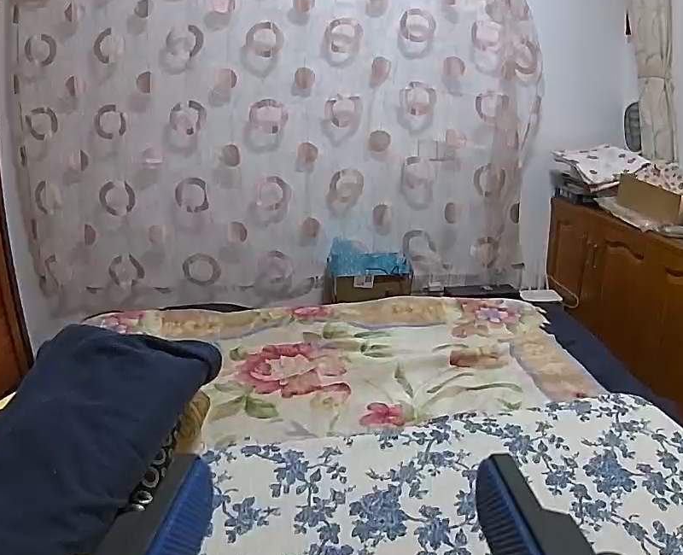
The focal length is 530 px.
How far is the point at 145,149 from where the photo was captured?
6.646 ft

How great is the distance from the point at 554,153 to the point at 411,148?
0.689m

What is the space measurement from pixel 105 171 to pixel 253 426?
59.35 inches

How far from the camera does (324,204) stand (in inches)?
87.32

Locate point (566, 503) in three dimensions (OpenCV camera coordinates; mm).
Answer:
(201, 196, 402)

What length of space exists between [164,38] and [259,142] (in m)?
0.608

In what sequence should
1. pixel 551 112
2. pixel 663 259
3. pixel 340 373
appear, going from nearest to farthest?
1. pixel 340 373
2. pixel 663 259
3. pixel 551 112

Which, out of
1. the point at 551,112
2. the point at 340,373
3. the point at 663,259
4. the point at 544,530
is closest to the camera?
the point at 544,530

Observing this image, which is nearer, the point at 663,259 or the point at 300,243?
the point at 663,259

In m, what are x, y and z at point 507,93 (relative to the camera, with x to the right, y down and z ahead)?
(0.730, -0.830, 2.153)

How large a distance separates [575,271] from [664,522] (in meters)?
2.009

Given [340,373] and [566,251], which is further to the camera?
[566,251]

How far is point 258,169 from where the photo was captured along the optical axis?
2131 millimetres

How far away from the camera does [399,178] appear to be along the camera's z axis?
2.229 m

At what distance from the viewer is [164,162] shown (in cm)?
205.5

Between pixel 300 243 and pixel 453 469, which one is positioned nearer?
pixel 453 469

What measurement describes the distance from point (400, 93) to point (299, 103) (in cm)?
42.9

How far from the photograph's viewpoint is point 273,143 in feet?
6.931

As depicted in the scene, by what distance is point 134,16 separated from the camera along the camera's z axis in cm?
185.9

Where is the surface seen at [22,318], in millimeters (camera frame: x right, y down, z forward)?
(-871, 92, 1240)

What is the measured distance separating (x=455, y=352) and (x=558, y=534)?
4.184 ft

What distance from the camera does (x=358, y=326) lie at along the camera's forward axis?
4.844 ft

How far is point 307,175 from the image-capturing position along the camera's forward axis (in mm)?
2174
